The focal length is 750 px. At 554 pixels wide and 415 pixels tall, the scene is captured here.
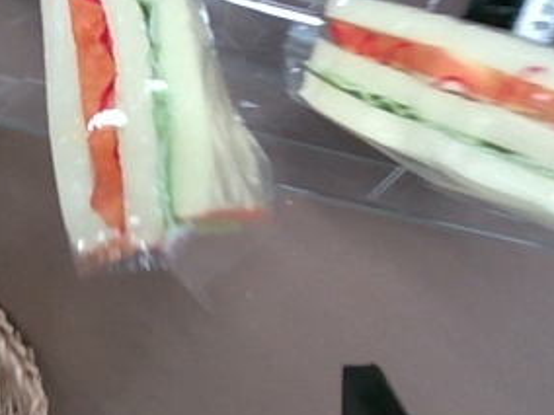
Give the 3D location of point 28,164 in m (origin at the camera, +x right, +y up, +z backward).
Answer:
(-0.152, 0.025, -0.445)

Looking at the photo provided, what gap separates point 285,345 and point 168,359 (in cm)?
7.5

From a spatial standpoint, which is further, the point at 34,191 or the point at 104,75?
the point at 34,191

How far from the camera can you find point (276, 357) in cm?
49.9

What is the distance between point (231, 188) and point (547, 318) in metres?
0.351

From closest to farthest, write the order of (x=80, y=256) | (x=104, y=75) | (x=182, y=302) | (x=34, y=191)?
(x=80, y=256), (x=104, y=75), (x=34, y=191), (x=182, y=302)

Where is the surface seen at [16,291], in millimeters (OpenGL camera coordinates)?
(-163, -53, -463)

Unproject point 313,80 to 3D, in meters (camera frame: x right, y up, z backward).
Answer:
(0.014, 0.052, -0.307)

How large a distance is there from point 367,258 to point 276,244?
2.32 inches

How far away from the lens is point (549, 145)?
0.250 m

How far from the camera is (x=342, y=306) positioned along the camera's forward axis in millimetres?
497

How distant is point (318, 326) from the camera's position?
49.8cm

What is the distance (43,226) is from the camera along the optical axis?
456 mm

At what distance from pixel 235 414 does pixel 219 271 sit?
96mm

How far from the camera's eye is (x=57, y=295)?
1.533 feet

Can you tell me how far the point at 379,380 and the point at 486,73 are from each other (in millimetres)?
155

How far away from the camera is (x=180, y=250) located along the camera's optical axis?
0.704 feet

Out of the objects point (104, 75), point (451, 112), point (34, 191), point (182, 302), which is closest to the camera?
point (104, 75)

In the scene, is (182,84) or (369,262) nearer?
(182,84)

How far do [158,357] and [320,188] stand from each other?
149 millimetres

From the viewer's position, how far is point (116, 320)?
47.7 cm

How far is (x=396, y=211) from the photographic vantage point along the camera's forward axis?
0.485 metres

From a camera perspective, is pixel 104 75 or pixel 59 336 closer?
pixel 104 75
